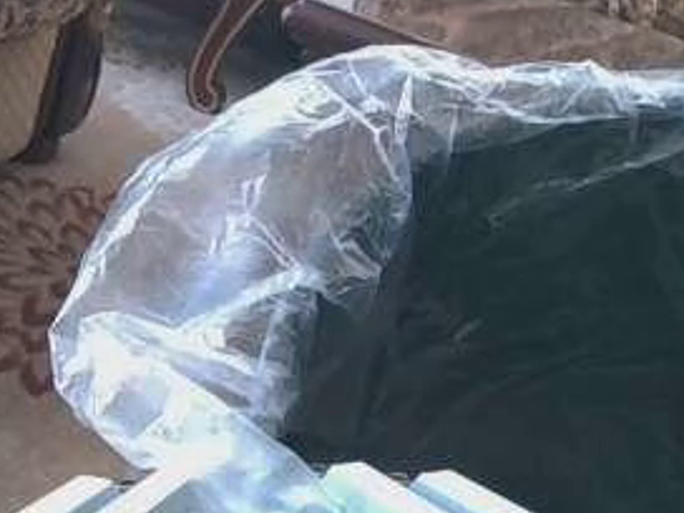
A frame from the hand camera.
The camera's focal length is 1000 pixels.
Please report the distance between the lens and the point at <104, 96>. Report lengths in metres.
Answer: ~1.93 metres.
Camera-to-point at <56, 262> range (metres)?
Answer: ~1.27 metres.
Quick one: depth of the point at <86, 466> (metres)?
Answer: ~0.94 metres.
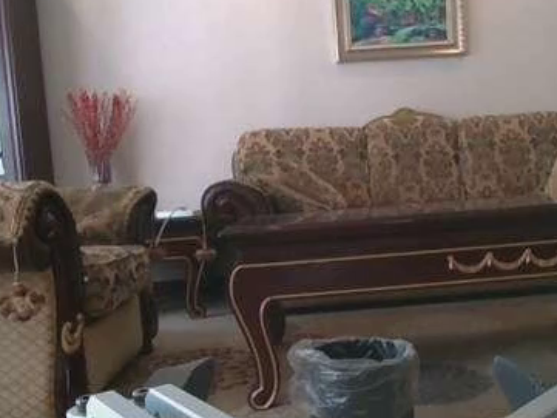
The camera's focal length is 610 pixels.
Please report the distance between the lens and the point at <96, 87>. Report lengths in metres.
Answer: ~3.77 metres.
Camera-to-point at <128, 346> range (metres)?
Answer: ~2.12 metres.
Quick one: depth of the point at <451, 295> (metres)?
Answer: ~2.86 metres.
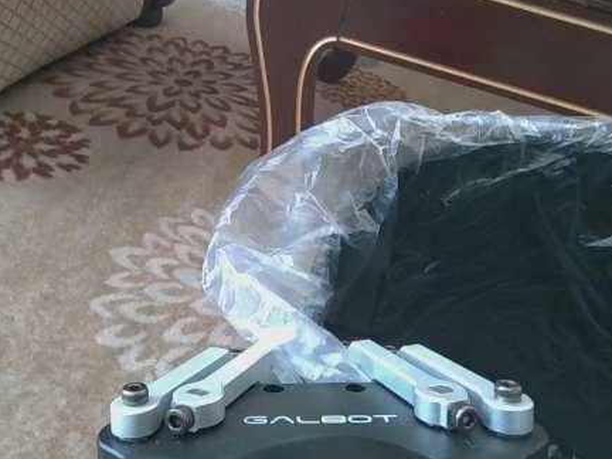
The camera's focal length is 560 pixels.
Please report the distance between the lens and the point at <74, 288>. Report lengths in metres.
Answer: ~0.66 metres.
Camera-to-point at <33, 393> range (metres)?
Answer: ~0.54 metres.
Quick one: depth of the point at <115, 360> (metres)?
Answer: ~0.60 metres.
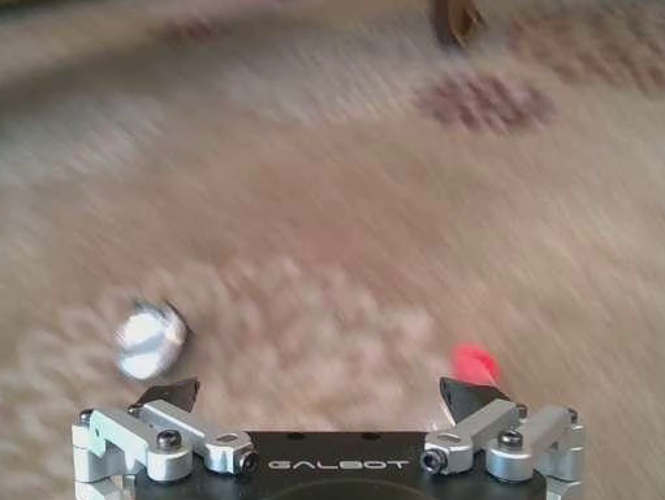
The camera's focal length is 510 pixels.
Please report the distance between the lens and the point at <159, 337>. Report lengths in metres.
Answer: ~0.42 metres.
Camera-to-point at <332, 401> range (metres)?
Answer: ~0.40 metres.
Quick one: depth of the point at <16, 486> (metres)?
Answer: ~0.35 metres.
